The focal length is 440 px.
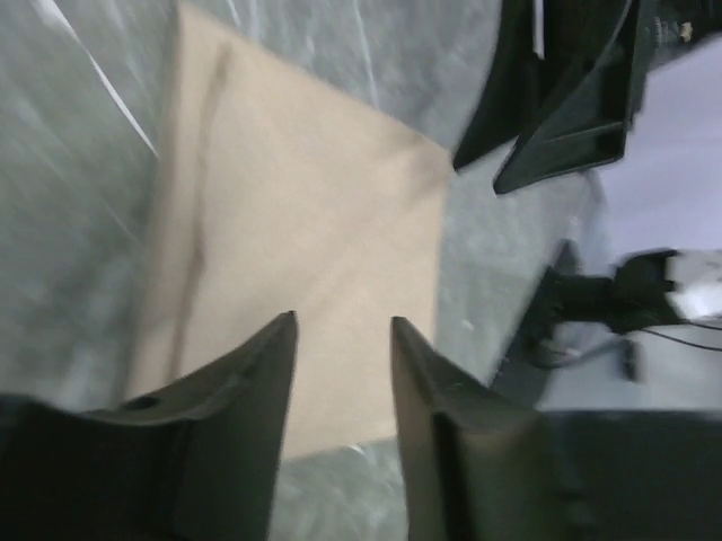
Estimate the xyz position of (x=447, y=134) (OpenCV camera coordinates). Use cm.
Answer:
(8.4, -13.3, 42.3)

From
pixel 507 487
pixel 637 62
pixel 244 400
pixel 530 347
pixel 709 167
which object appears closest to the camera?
pixel 507 487

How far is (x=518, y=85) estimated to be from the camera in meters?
0.291

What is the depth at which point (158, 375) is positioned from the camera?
8.64 inches

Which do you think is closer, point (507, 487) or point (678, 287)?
point (507, 487)

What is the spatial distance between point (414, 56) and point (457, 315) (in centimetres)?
23.9

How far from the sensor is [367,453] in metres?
0.329

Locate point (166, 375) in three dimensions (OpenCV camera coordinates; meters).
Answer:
(-0.096, 0.051, 0.219)

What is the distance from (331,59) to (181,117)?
5.14 inches

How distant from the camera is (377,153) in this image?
34.6 cm

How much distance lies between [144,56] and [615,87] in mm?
250

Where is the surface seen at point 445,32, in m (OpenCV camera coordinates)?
(0.083, -0.234, 0.424)

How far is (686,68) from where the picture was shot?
0.604 meters

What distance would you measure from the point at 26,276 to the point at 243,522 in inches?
6.19

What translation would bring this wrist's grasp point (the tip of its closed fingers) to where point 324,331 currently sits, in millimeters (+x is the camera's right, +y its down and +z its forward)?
(-18, 22, 152)

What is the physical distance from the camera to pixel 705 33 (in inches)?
10.48

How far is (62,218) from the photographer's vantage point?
0.628 ft

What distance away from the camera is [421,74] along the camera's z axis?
39.4 cm

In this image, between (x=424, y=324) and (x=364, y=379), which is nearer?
(x=364, y=379)

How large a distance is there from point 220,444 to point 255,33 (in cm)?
26.5

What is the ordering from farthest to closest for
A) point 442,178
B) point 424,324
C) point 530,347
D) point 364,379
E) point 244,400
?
point 530,347 > point 442,178 > point 424,324 > point 364,379 > point 244,400

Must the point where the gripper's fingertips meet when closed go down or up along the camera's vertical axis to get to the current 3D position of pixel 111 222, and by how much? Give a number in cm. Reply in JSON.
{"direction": "up", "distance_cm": 4.2}

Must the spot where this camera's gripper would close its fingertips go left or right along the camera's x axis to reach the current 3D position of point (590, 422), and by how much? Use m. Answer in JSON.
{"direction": "right", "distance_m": 0.023}

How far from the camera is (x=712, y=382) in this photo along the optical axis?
100.1 centimetres

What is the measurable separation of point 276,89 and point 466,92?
249 mm

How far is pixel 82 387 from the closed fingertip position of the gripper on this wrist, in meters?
0.131

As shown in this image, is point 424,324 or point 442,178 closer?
point 424,324
